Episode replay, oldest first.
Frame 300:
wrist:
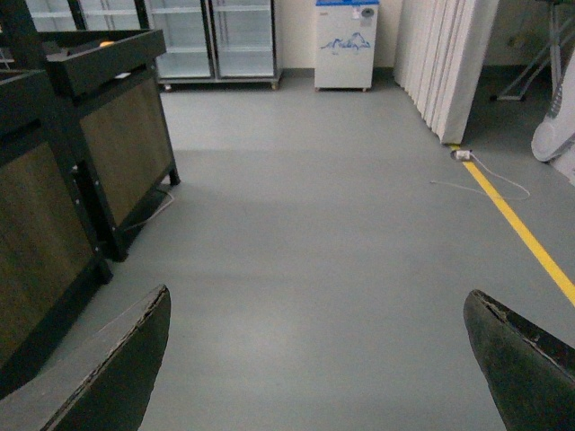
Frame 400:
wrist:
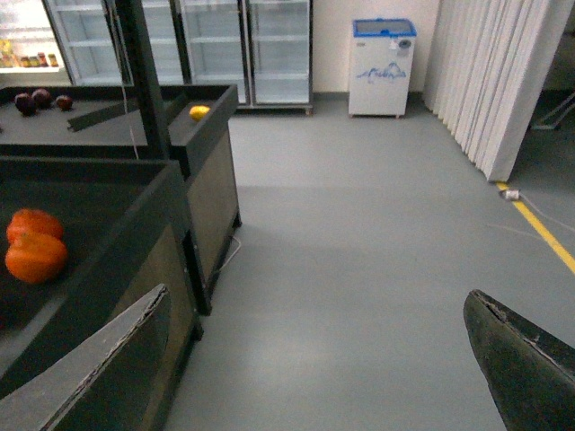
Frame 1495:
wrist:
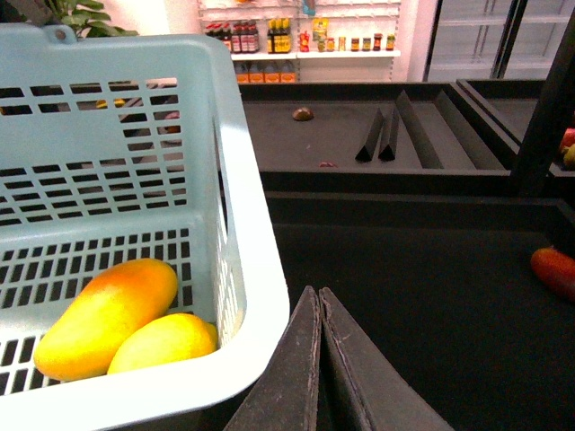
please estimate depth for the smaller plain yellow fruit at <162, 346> 0.252 meters.
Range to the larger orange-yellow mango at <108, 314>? 0.281 meters.
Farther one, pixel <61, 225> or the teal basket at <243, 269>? Pixel <61, 225>.
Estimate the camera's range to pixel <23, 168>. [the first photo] 0.922 meters.
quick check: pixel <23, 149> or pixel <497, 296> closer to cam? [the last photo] Pixel <23, 149>.
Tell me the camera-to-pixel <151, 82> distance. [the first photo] 1.582 meters.
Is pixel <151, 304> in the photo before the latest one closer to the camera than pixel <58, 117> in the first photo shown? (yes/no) Yes.
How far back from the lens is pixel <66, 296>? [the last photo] 0.346 meters.
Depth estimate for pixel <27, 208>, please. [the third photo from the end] 0.934 meters.
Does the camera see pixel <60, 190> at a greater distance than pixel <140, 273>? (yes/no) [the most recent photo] Yes.
